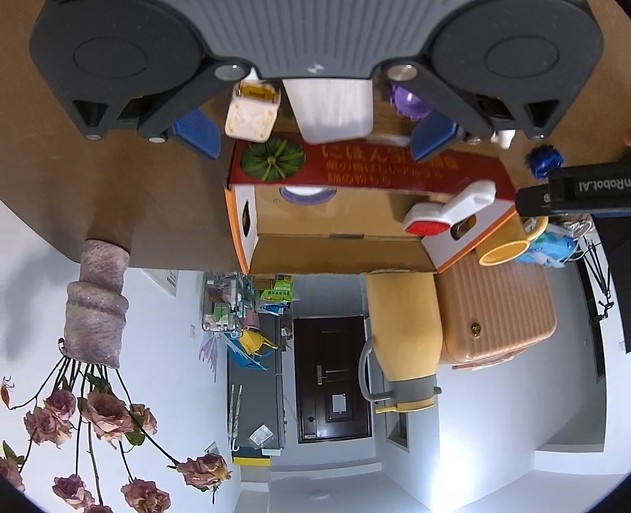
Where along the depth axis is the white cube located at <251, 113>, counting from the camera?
22cm.
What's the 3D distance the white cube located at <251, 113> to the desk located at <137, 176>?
20cm.
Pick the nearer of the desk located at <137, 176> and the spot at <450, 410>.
The desk located at <137, 176>.
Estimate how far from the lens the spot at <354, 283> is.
332cm.
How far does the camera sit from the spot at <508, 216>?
31cm.
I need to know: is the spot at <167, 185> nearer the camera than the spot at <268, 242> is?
Yes.
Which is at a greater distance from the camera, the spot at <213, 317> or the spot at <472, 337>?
The spot at <213, 317>.
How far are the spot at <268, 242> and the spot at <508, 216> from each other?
35cm.
